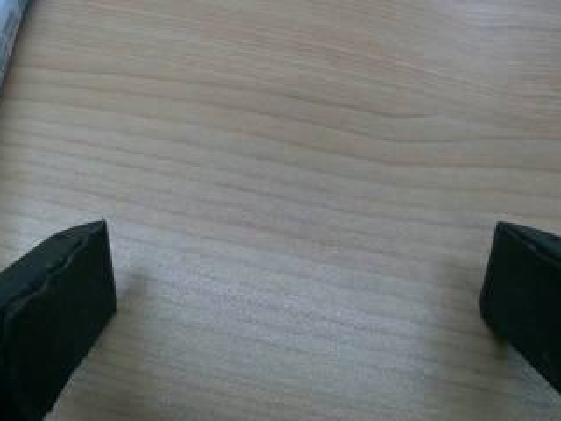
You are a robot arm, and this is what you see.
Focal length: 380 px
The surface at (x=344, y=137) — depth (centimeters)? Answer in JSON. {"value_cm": 12.1}
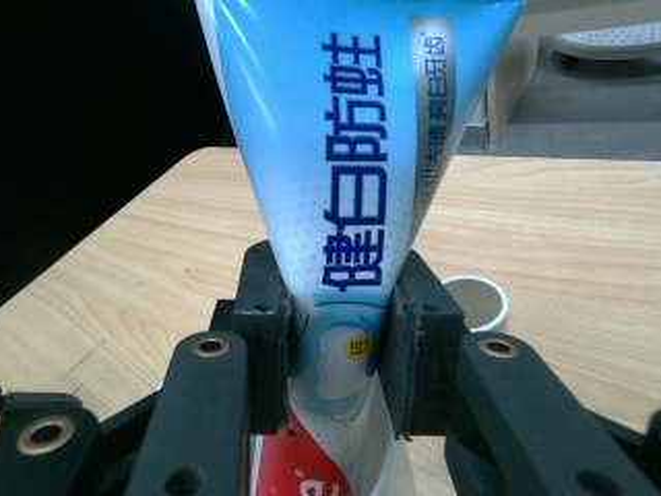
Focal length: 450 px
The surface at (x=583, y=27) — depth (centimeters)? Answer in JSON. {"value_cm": 118.7}
